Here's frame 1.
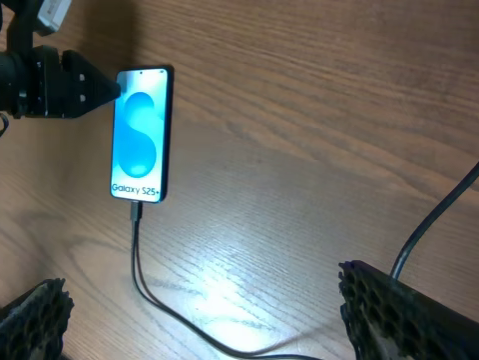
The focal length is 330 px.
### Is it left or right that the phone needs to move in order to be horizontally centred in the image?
right

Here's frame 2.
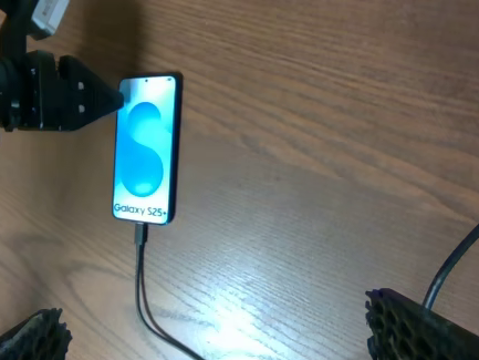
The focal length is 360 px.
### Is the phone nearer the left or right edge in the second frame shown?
left

